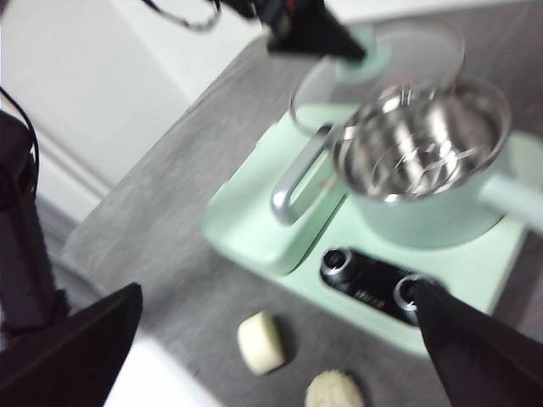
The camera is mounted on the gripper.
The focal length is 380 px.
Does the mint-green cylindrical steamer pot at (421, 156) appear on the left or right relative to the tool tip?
Right.
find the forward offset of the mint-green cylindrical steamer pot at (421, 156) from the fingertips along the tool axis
Around 24.2 cm.
